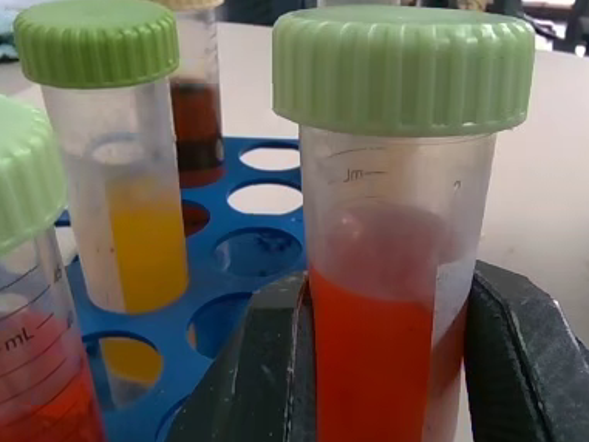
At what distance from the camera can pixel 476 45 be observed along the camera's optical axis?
66 mm

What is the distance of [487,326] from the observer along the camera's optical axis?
0.262 ft

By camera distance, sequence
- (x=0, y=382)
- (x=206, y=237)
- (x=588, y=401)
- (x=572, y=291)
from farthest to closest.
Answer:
(x=572, y=291), (x=206, y=237), (x=0, y=382), (x=588, y=401)

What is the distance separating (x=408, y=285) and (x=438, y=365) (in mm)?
15

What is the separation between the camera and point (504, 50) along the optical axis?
0.222 feet

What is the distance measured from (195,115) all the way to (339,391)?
0.146 meters

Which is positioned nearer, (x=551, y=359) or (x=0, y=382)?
(x=551, y=359)

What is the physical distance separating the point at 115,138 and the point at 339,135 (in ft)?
0.271

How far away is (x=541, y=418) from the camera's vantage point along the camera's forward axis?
0.199 feet

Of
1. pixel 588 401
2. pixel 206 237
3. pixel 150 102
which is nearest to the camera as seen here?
pixel 588 401

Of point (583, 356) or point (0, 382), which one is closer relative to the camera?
point (583, 356)

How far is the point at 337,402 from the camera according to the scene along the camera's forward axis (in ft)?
0.292

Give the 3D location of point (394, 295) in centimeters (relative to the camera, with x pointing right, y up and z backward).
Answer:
(1.3, -1.0, -7.8)

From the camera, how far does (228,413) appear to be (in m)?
0.065

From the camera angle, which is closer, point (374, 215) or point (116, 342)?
point (374, 215)

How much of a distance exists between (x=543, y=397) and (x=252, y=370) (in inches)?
1.22

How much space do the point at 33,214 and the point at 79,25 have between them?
0.060m

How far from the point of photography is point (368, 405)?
0.086m

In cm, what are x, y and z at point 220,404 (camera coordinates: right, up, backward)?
(-0.8, -2.0, -6.7)

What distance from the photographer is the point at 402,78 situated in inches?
2.64

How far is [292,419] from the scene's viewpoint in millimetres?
64

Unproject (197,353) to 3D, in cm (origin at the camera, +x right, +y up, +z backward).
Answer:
(-2.4, -3.2, -15.2)

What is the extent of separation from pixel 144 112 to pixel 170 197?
27 millimetres
